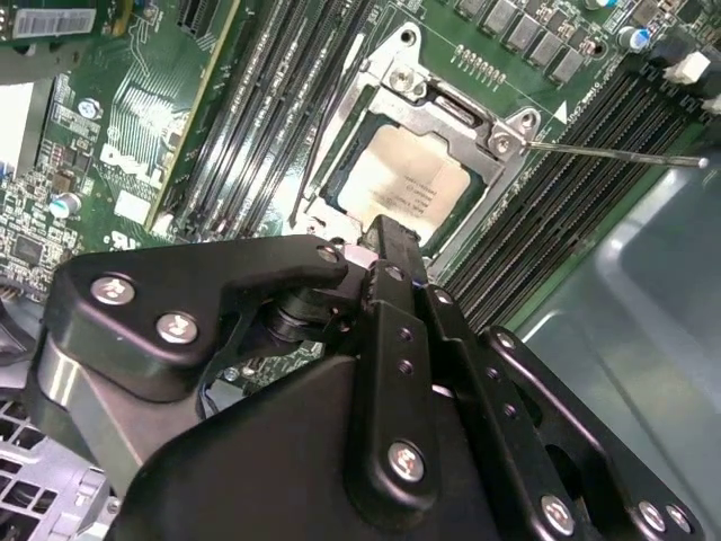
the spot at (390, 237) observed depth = 15.2 cm.
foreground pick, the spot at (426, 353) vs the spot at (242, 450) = The spot at (242, 450).
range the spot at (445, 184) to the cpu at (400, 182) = 1.8 cm.
